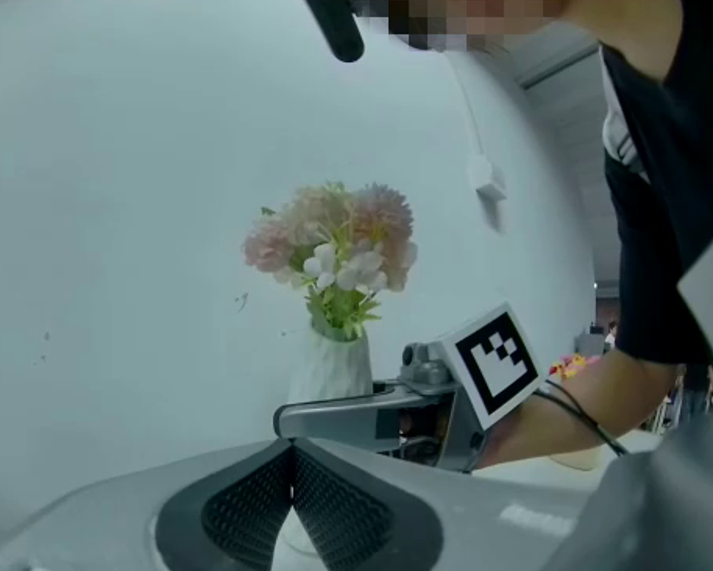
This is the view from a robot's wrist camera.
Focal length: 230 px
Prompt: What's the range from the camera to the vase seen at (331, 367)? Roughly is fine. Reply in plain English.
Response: The distance between the lens and the vase seen at (331, 367) is 149 millimetres.

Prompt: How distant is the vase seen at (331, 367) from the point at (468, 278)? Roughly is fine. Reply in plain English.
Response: A straight line from the point at (468, 278) to the vase seen at (331, 367) would be 424 millimetres long.

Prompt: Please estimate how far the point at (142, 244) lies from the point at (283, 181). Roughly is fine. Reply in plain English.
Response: Measured in 3D, the distance from the point at (142, 244) to the point at (283, 181) is 197 millimetres.

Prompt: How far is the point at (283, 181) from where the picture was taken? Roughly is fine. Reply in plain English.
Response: From the viewpoint of this photo, the point at (283, 181) is 305 millimetres away.

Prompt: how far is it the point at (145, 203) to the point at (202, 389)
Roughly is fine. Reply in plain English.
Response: distance from the point at (145, 203) to the point at (202, 389) is roughly 236 millimetres

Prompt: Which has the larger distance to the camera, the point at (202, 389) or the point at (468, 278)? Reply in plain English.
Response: From the camera's viewpoint, the farther of the point at (202, 389) and the point at (468, 278) is the point at (468, 278).

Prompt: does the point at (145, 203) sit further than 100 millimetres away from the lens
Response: Yes

